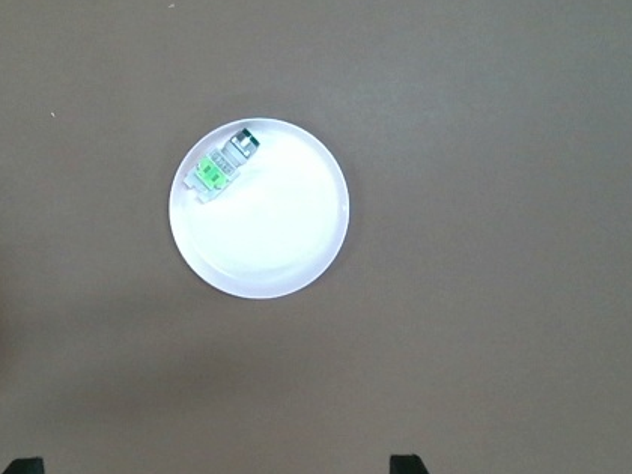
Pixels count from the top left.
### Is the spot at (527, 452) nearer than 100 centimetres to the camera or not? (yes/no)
Yes

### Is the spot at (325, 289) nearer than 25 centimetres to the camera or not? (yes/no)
No

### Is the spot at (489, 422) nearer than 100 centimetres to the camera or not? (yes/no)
Yes

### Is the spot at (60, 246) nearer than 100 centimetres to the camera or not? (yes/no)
Yes

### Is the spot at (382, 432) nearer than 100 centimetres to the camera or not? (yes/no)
Yes

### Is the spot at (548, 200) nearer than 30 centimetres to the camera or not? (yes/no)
No

